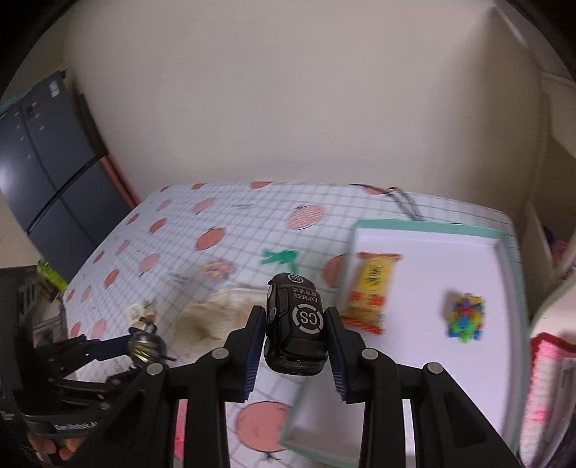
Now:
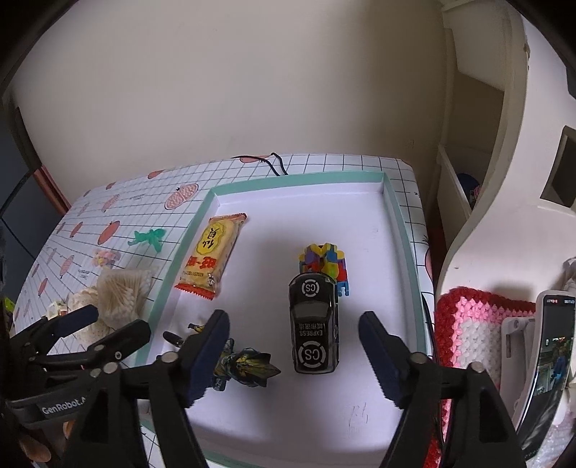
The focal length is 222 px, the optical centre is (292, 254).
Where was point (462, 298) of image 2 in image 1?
[543, 341]
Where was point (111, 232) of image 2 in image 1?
[213, 239]
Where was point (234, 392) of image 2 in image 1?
hidden
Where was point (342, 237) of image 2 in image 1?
[474, 286]
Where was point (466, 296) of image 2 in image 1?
[546, 339]
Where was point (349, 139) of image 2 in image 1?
[458, 184]
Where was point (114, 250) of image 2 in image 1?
[227, 262]
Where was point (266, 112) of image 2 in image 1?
[388, 145]
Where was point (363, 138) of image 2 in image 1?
[470, 184]
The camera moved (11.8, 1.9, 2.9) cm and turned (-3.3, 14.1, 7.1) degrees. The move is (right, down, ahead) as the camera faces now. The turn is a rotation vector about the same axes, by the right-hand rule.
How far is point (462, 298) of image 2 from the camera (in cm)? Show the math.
Match in image 1: (543, 341)
Lens distortion: too large to triangulate
Depth ≈ 15.6 cm
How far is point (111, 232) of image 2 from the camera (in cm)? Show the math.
Match in image 1: (213, 239)
Lens distortion: too large to triangulate
Depth ≈ 34.9 cm
